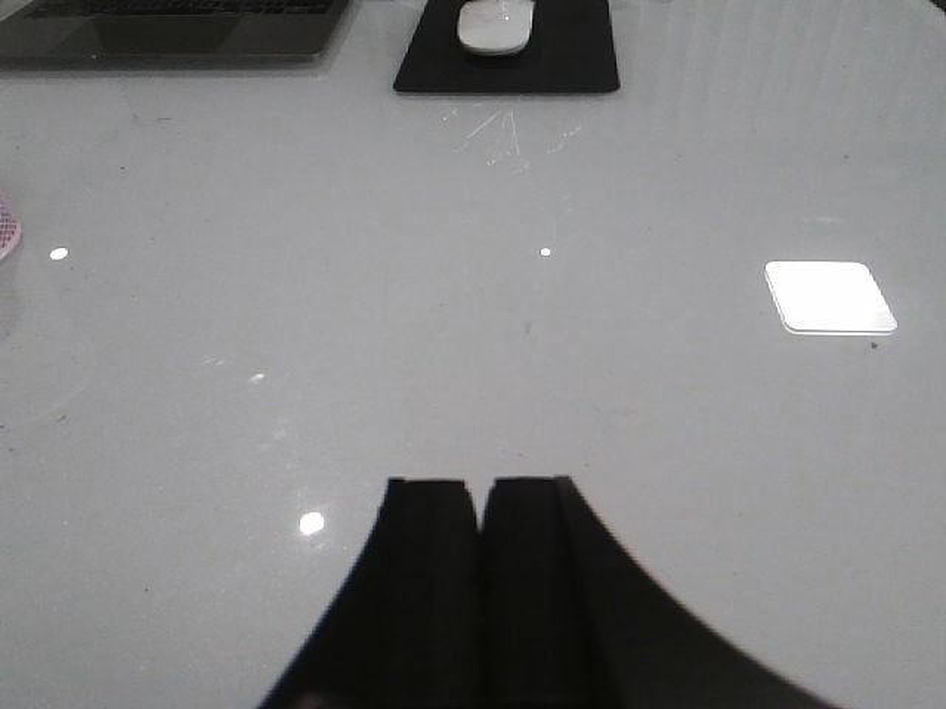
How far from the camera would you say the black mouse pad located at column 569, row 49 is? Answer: roughly 0.579 m
